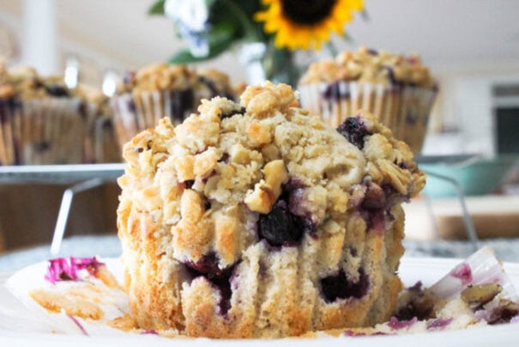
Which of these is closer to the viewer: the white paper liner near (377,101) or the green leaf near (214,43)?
the white paper liner
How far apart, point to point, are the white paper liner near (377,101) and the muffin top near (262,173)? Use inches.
about 12.9 inches
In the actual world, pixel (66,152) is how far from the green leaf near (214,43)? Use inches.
about 5.0 inches
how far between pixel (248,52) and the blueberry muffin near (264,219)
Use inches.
about 15.6 inches
